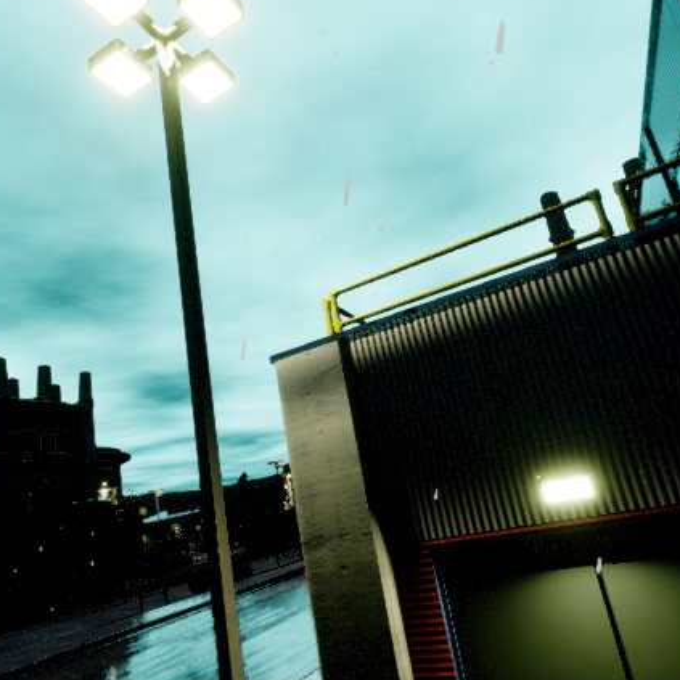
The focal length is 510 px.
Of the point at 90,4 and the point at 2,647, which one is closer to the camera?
the point at 90,4

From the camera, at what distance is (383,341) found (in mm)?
6110

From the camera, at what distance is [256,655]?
42.9 feet

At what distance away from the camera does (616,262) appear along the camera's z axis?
16.7ft

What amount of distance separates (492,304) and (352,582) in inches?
133

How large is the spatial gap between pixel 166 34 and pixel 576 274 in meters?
6.61

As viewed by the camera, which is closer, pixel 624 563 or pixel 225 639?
pixel 624 563

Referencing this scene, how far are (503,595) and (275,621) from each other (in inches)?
565

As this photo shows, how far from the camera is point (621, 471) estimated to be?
15.4 feet

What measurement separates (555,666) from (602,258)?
397 cm

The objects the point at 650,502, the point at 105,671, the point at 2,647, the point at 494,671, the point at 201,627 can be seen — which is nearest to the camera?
the point at 650,502

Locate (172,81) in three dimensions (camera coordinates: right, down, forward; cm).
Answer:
(-236, -363, 744)

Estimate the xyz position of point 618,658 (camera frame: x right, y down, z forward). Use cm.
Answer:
(252, 289, 452)

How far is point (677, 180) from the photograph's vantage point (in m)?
19.2

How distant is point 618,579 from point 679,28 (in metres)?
14.9

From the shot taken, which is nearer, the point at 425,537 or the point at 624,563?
the point at 624,563

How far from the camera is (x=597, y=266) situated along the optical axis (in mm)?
5181

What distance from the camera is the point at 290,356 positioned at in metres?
6.41

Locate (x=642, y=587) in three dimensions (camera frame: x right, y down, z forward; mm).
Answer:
(2739, 2250, 4552)

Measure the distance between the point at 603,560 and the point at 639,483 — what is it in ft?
2.66

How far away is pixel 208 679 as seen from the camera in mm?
11706

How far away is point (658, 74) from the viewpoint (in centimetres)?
1721

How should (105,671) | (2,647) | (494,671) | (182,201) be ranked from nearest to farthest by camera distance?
(494,671)
(182,201)
(105,671)
(2,647)
